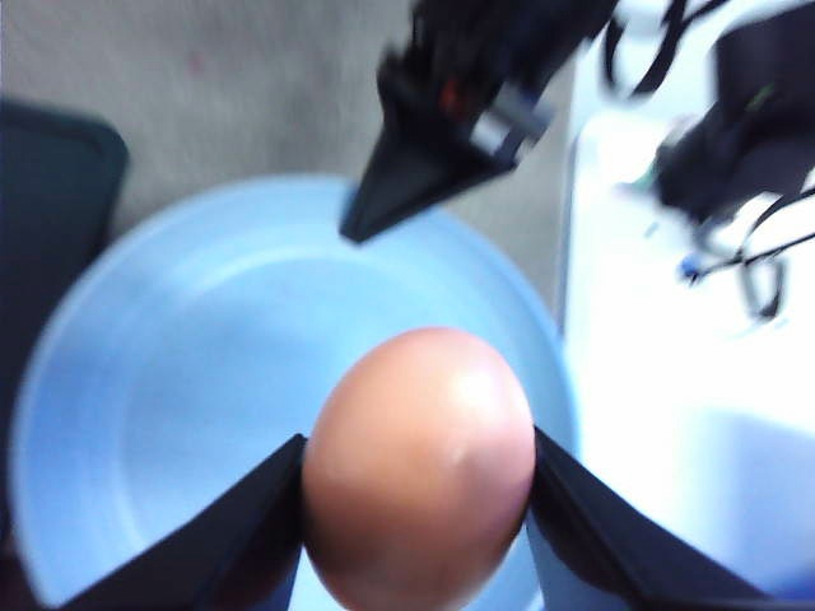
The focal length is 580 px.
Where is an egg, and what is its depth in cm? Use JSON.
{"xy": [420, 458], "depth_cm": 8.7}
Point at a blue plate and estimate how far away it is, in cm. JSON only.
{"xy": [201, 344], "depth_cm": 29.8}
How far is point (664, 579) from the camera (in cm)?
7.2
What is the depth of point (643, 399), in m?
0.35
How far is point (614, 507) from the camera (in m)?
0.09
